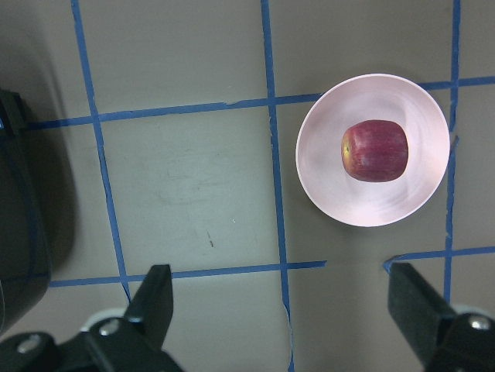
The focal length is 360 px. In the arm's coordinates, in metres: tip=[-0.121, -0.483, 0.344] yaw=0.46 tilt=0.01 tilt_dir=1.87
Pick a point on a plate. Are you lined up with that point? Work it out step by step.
Plate: pixel (325, 187)
Spot straight below the gripper: (267, 164)
Error right in the picture ≈ 0.077 m
Error up in the picture ≈ -0.031 m
Picture right, in the arm's axes = (cos(yaw), sin(yaw)) = (cos(0.46), sin(0.46)) = (0.896, 0.444)
Picture up, in the arm's axes = (-sin(yaw), cos(yaw)) = (-0.444, 0.896)
Move = error right × picture right + error up × picture up = 0.077 × (0.896, 0.444) + (-0.031) × (-0.444, 0.896) = (0.083, 0.006) m
New position = tip + move = (-0.121, -0.483) + (0.083, 0.006) = (-0.038, -0.477) m
Distance to move = √(0.083² + 0.006²) = 0.083 m
Lined up (within 0.02 m)? 0.083 ≥ 0.02, so no
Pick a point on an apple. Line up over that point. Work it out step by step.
Apple: pixel (375, 151)
Spot straight below the gripper: (267, 164)
Error right in the picture ≈ 0.121 m
Error up in the picture ≈ 0.024 m
Picture right, in the arm's axes = (cos(yaw), sin(yaw)) = (cos(0.46), sin(0.46)) = (0.896, 0.444)
Picture up, in the arm's axes = (-sin(yaw), cos(yaw)) = (-0.444, 0.896)
Move = error right × picture right + error up × picture up = 0.121 × (0.896, 0.444) + 0.024 × (-0.444, 0.896) = (0.098, 0.075) m
New position = tip + move = (-0.121, -0.483) + (0.098, 0.075) = (-0.023, -0.408) m
Distance to move = √(0.098² + 0.075²) = 0.123 m
Lined up to begin with (within 0.02 m)? 0.123 ≥ 0.02, so no
